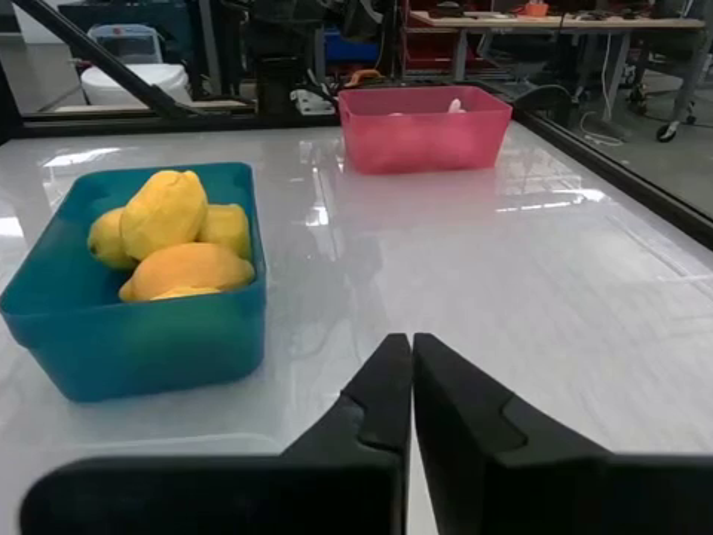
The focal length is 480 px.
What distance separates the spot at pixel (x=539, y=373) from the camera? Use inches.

approx. 11 inches

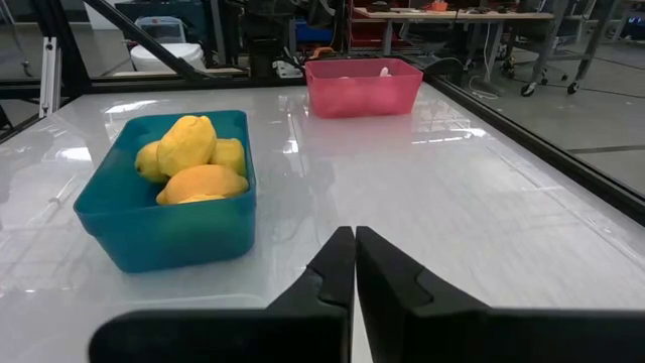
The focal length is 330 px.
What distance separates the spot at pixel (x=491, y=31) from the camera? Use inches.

approx. 134 inches

